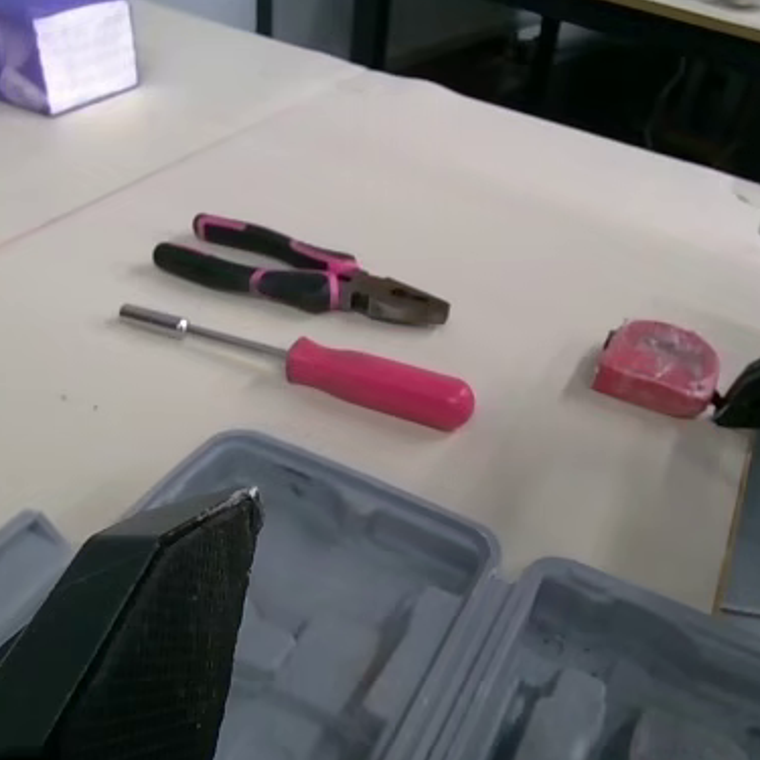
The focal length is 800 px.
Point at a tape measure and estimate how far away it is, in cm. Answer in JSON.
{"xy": [657, 365], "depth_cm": 40.5}
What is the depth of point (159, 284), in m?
0.414
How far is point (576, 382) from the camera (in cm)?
40.9
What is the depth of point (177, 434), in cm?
33.1
